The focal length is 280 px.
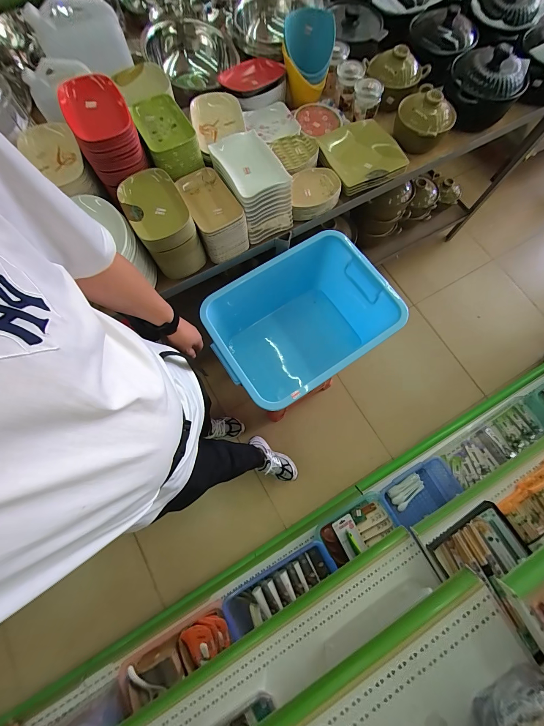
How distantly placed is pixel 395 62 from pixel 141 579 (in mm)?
2129

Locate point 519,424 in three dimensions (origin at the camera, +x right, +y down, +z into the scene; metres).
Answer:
(1.062, 0.265, 1.201)

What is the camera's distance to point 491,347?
1.462m

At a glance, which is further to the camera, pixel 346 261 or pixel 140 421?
pixel 346 261

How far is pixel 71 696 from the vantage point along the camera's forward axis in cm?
97.4

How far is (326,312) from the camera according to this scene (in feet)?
3.331

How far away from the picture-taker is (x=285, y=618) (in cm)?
76.9

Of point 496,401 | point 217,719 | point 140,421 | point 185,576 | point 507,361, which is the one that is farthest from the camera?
point 507,361

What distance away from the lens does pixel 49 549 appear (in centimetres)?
24.6

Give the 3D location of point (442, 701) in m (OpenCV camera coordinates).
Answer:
(0.296, 0.587, 0.486)

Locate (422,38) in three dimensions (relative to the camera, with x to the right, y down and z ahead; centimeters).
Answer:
(51.7, -111.5, 96.3)

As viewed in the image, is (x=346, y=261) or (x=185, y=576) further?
(x=185, y=576)

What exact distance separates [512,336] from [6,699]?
105.02 inches

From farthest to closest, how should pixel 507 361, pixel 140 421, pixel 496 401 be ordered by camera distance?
pixel 507 361 > pixel 496 401 > pixel 140 421

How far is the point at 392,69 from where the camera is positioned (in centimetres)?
89.8

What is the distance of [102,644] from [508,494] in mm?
1521

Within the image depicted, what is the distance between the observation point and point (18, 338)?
0.642 ft

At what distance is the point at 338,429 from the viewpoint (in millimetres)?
1383

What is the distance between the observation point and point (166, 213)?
2.156ft

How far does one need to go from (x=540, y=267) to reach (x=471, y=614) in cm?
189.9

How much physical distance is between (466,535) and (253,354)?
32.64 inches

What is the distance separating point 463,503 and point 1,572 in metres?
0.987
